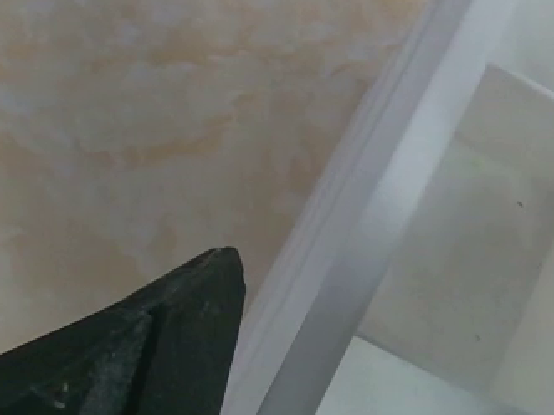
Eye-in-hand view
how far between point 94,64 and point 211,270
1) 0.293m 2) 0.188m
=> 1
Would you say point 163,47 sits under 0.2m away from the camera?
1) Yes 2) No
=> 2
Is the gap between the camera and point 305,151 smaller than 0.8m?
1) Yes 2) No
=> 1
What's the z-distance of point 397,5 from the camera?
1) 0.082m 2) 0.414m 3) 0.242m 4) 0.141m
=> 2
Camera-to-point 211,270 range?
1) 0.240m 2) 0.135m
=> 2
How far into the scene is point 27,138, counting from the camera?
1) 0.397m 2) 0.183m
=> 1
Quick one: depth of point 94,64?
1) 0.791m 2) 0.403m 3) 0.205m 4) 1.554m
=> 2
